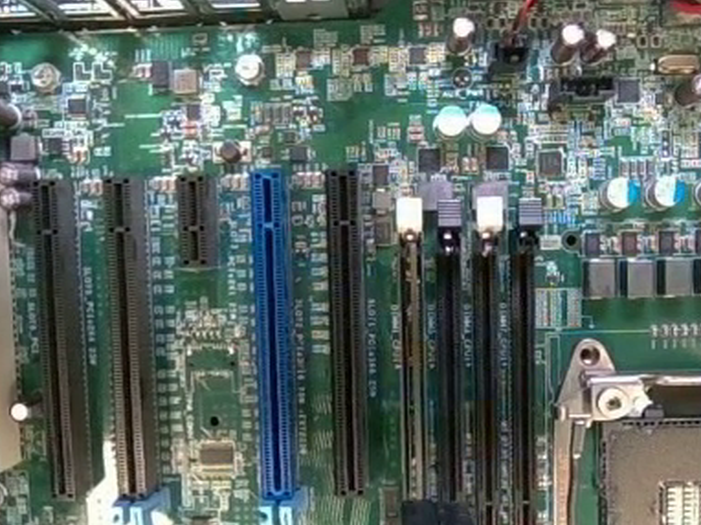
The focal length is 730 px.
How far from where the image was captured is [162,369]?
0.693 feet

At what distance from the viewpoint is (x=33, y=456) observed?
214 mm

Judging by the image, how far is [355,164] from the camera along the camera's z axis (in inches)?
8.16

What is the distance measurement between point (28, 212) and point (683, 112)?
0.616ft

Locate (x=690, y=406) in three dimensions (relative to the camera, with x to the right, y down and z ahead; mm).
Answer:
(96, 41, 197)

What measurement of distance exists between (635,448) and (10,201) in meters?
0.19

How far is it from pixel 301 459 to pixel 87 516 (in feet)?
0.22

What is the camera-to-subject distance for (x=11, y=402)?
0.684ft

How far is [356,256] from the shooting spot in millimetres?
203

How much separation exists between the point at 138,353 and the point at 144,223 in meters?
0.04

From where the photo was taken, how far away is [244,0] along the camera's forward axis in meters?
0.20

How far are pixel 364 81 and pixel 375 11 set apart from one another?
0.064 feet

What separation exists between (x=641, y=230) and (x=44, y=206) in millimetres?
167

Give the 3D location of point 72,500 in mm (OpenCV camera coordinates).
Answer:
(-79, 68, 203)

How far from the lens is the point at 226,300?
210 mm

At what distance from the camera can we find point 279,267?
20.2 centimetres

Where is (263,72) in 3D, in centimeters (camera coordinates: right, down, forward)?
(-2.4, -5.3, 21.0)

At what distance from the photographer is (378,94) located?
20.7 centimetres
